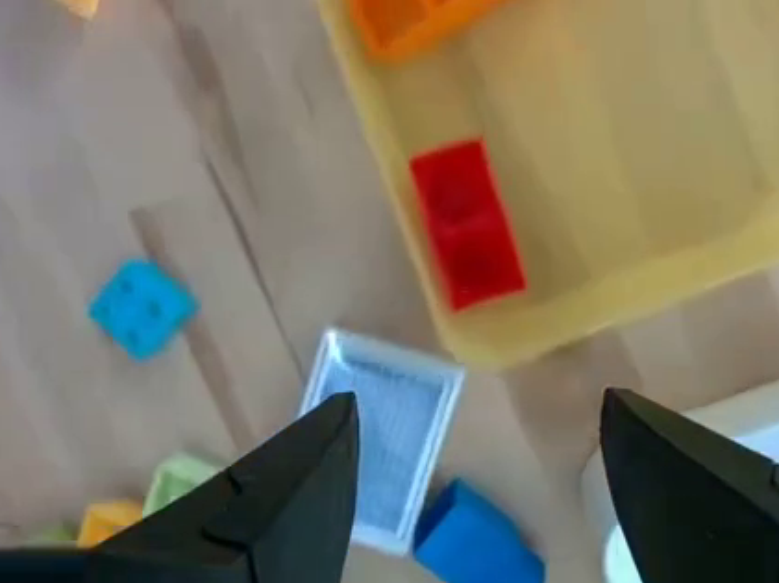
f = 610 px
Operator: What's the z-distance of the red plastic block near (x=467, y=226) from the camera?
A. 24.0 cm
B. 50.7 cm
C. 5.3 cm
D. 11.3 cm
Robot: A.
Operator: Width of the red plastic block near (x=467, y=226) please.
Robot: 3.1 cm
Operator: how long is the red plastic block near (x=467, y=226)
A. 6.2 cm
B. 2.7 cm
C. 4.1 cm
Robot: A.
